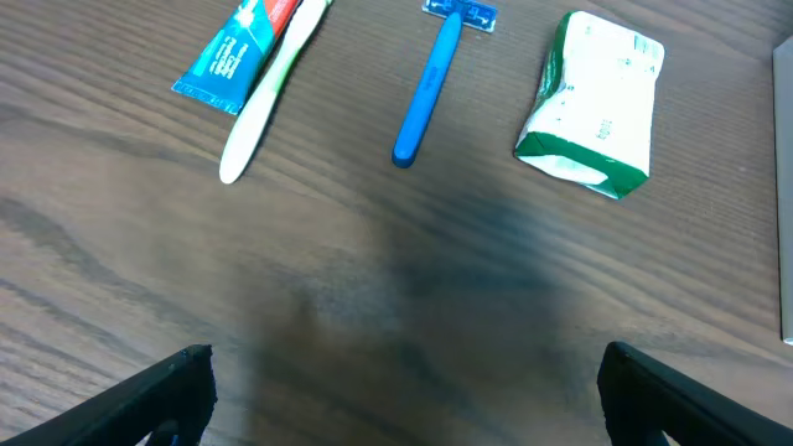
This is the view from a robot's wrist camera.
**Question:** Reading the scene left to right like a line of text, which comes first, the green-and-white packet at pixel (592, 110) or the blue razor at pixel (438, 87)?
1) the green-and-white packet 2) the blue razor
**Answer:** 2

**Question:** In a swap of the blue razor at pixel (438, 87) and the green-and-white packet at pixel (592, 110), is the green-and-white packet at pixel (592, 110)'s trip across the image toward the left or right?
1) left 2) right
**Answer:** 1

